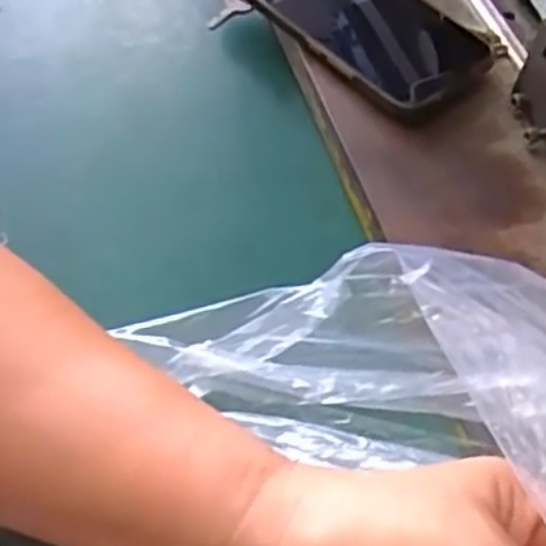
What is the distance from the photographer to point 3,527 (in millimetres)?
295

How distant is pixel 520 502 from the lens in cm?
24.4

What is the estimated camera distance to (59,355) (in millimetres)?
275

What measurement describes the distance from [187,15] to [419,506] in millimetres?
359

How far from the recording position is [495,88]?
44.1 cm

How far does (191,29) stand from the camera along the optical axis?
0.487m

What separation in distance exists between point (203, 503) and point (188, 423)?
2.9 cm

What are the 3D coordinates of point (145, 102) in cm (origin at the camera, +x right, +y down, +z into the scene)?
(-7.2, -9.6, 44.9)

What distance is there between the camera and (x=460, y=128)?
41.9cm

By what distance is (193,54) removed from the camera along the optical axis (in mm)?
476

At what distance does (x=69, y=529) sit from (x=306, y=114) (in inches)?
10.64

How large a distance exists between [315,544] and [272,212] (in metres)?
0.220

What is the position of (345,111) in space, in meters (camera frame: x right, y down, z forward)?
(0.039, -0.087, 0.426)

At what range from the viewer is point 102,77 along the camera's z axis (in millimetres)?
455

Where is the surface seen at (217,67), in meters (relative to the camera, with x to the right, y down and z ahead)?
(-0.033, -0.123, 0.473)

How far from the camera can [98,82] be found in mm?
453
